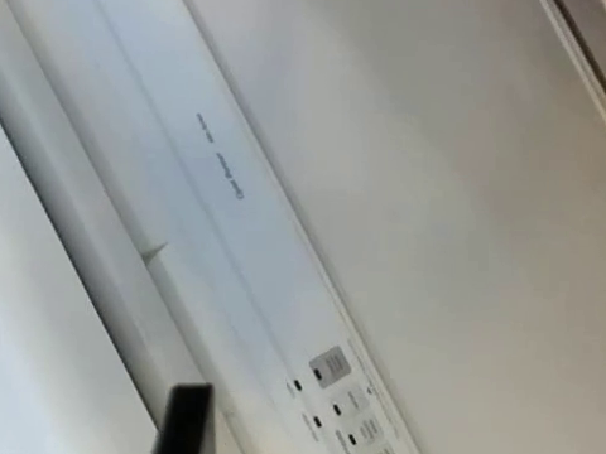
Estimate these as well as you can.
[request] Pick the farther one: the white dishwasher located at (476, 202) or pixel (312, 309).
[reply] the white dishwasher located at (476, 202)
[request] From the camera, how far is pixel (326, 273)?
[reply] 0.549 metres
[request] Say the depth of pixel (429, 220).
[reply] 0.650 metres
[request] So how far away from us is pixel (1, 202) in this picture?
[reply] 0.400 metres
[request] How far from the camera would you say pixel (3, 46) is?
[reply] 0.462 metres
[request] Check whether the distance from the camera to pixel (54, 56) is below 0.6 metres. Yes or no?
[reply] yes
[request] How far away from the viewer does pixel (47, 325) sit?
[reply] 0.392 metres
